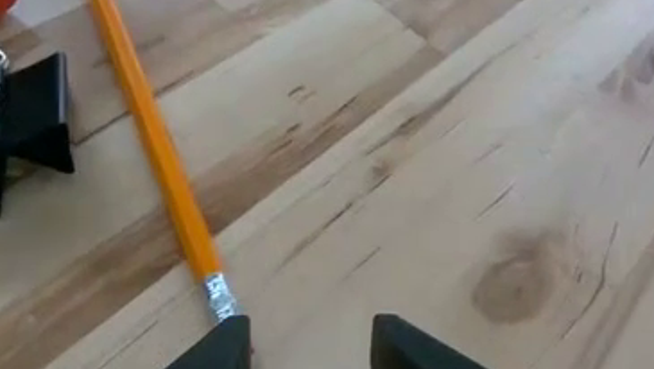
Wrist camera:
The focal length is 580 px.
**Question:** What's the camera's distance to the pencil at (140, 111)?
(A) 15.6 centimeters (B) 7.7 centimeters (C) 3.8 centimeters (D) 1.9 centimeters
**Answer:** (A)

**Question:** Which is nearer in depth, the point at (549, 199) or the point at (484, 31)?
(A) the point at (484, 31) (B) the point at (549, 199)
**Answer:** (B)

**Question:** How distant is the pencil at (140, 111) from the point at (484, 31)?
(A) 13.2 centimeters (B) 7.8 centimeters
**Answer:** (A)

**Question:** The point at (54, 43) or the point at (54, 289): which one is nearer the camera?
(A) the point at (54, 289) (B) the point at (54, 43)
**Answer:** (A)

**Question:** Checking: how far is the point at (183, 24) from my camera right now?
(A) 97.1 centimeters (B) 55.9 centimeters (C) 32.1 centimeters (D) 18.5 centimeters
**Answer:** (D)

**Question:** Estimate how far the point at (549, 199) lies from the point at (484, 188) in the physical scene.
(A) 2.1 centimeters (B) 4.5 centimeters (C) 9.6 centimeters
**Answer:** (A)

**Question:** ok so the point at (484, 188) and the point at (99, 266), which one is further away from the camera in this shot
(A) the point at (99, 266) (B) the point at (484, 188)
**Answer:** (B)

